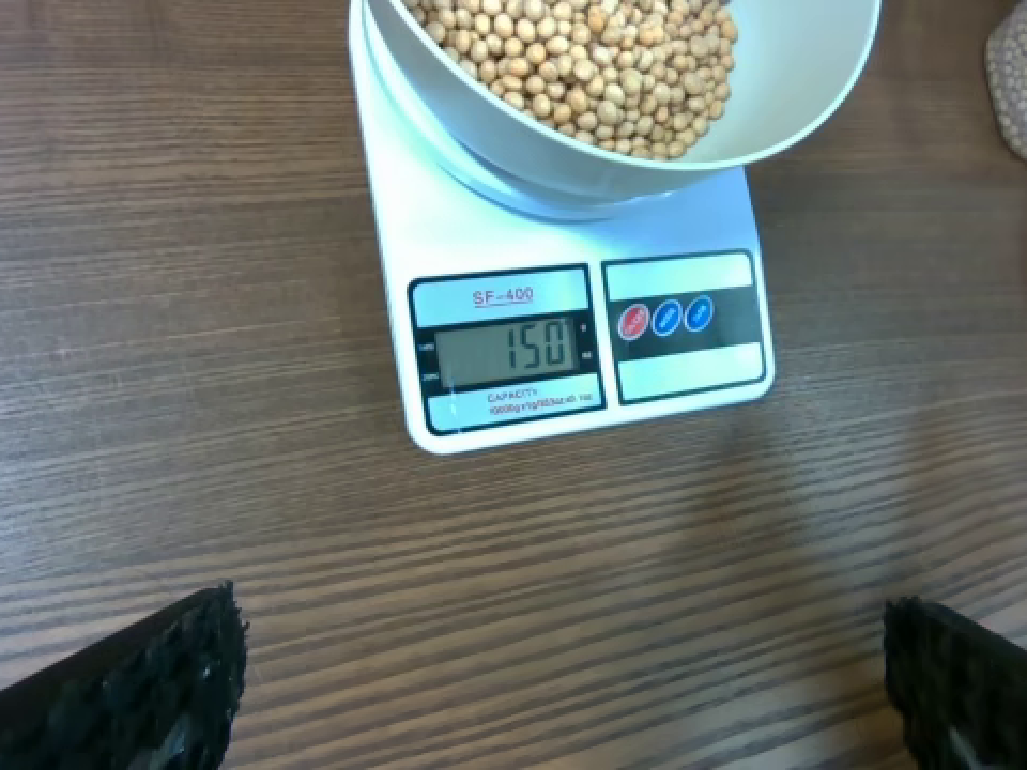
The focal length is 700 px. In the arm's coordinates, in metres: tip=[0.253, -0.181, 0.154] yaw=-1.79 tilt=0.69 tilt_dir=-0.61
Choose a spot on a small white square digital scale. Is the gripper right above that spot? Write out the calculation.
Small white square digital scale: pixel (538, 407)
Where the gripper would land: (439, 552)
Error right in the picture ≈ 0.032 m
Error up in the picture ≈ 0.053 m
Picture right, in the arm's axes = (cos(yaw), sin(yaw)) = (cos(-1.79), sin(-1.79)) = (-0.217, -0.976)
Picture up, in the arm's axes = (-sin(yaw), cos(yaw)) = (0.976, -0.217)
Move = error right · picture right + error up · picture up = 0.032 · (-0.217, -0.976) + 0.053 · (0.976, -0.217) = (0.045, -0.043) m
Goal = tip + move = (0.253, -0.181) + (0.045, -0.043) = (0.298, -0.224) m
Length of the move = √(0.045² + (-0.043)²) = 0.062 m
Lined up (within 0.02 m)? 0.062 ≥ 0.02, so no
